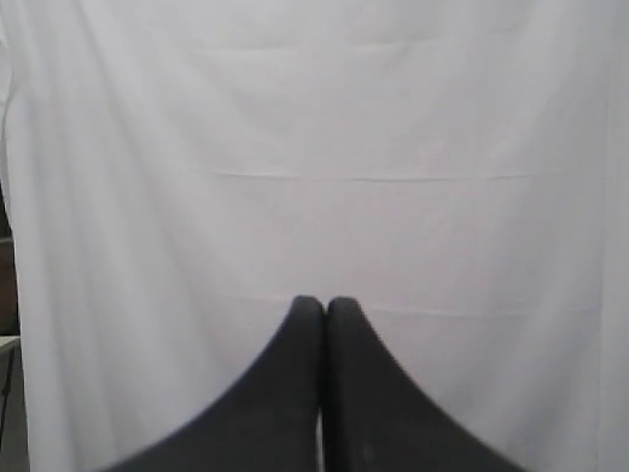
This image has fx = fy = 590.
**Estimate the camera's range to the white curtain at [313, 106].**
Somewhere near 82.9 cm.

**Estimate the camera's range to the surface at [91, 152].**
Somewhere near 90.3 cm.

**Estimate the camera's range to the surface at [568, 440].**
Somewhere near 89.0 cm.

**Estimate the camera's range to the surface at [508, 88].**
Somewhere near 78.0 cm.

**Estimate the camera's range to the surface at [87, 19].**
Somewhere near 84.0 cm.

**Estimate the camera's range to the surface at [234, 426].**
Somewhere near 7.2 cm.

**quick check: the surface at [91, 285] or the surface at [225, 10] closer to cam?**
I'd say the surface at [225, 10].

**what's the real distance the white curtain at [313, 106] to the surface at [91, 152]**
Around 35.1 cm.

